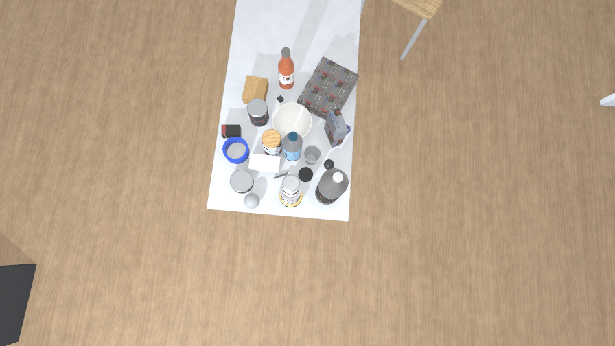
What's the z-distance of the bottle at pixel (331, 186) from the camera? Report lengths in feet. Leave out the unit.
3.4

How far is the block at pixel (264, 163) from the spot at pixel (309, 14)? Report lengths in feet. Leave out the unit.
2.2

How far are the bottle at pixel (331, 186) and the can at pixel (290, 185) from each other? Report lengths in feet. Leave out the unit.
0.4

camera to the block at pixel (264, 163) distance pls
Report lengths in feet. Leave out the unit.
4.2

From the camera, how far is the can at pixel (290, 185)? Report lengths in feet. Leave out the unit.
3.4

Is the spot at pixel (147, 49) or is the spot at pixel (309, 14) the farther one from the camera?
spot at pixel (147, 49)

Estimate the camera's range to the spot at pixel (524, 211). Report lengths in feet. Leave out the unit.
7.2

